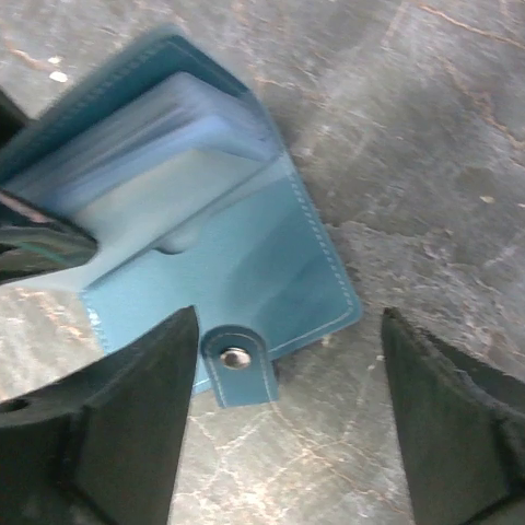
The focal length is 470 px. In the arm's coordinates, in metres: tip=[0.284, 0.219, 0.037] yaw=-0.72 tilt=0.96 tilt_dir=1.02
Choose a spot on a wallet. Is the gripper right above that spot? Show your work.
Wallet: pixel (152, 161)
Where the gripper would land: (306, 313)
Error right in the picture ~ -0.028 m
Error up in the picture ~ 0.043 m
Picture right, in the arm's axes = (cos(yaw), sin(yaw)) = (cos(-0.72), sin(-0.72)) = (0.752, -0.659)
Picture up, in the arm's axes = (-sin(yaw), cos(yaw)) = (0.659, 0.752)
Move = error right * picture right + error up * picture up = -0.028 * (0.752, -0.659) + 0.043 * (0.659, 0.752) = (0.007, 0.051) m
New position = tip + move = (0.284, 0.219) + (0.007, 0.051) = (0.291, 0.270) m
Length of the move = sqrt(0.007**2 + 0.051**2) = 0.051 m
Lined up (within 0.02 m)? 0.051 >= 0.02, so no
